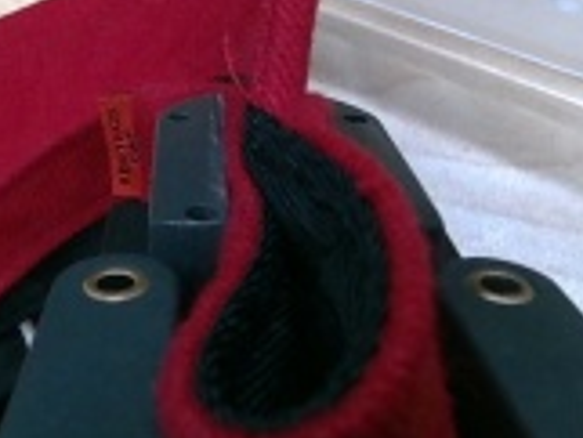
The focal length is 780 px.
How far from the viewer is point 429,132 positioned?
213 mm

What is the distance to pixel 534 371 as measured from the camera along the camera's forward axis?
2.63 inches

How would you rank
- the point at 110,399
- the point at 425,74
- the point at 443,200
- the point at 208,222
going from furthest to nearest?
the point at 425,74 → the point at 443,200 → the point at 208,222 → the point at 110,399

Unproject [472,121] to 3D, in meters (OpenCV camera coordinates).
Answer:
(0.047, -0.026, 0.212)

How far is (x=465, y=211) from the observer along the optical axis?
200 mm

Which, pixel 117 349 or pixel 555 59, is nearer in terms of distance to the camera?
pixel 117 349

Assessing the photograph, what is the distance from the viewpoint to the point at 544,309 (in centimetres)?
7.5

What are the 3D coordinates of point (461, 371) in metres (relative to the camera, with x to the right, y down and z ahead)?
(0.014, 0.013, 0.072)

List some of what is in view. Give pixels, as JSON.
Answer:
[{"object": "cap", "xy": [157, 41]}]

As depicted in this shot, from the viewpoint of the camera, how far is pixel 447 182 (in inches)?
8.06

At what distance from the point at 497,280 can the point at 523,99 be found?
0.474 feet

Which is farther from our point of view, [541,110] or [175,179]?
[541,110]

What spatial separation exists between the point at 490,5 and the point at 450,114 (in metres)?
0.030

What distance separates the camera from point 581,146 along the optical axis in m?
0.203

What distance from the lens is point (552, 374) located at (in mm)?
67

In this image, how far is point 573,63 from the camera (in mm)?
208

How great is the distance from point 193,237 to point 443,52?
162 mm
